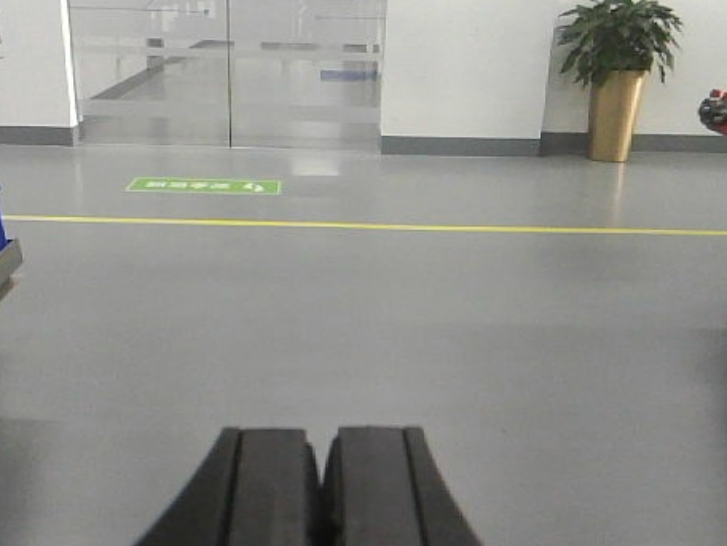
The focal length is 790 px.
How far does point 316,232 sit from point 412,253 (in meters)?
0.43

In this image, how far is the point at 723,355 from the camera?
2.35m

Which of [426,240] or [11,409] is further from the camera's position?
[426,240]

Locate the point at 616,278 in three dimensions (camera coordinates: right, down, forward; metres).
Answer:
(0.888, 0.019, 2.889)

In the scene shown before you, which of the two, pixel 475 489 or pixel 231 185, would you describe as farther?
pixel 231 185

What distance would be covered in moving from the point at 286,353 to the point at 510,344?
2.131 feet

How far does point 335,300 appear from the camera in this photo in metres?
2.56

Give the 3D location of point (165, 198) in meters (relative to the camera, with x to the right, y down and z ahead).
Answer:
(-0.909, -0.340, 3.591)

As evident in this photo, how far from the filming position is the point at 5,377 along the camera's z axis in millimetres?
1996

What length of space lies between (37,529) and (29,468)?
20.6 cm

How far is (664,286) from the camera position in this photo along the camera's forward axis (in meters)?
2.84

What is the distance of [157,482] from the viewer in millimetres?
1622

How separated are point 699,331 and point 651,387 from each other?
45.6 cm

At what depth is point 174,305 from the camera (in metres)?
2.46

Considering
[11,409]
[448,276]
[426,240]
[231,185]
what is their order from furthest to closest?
[231,185]
[426,240]
[448,276]
[11,409]

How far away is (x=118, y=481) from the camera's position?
1621 millimetres

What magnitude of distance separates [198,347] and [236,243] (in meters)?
0.90

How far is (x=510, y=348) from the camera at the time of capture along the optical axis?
2.30 meters

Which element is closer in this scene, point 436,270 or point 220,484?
point 220,484

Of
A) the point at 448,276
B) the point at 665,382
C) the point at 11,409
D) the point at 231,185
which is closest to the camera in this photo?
the point at 11,409

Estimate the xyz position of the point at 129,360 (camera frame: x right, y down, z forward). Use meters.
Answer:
(-0.628, 0.235, 2.113)

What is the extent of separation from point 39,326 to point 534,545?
1.52m

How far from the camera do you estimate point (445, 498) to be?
101mm
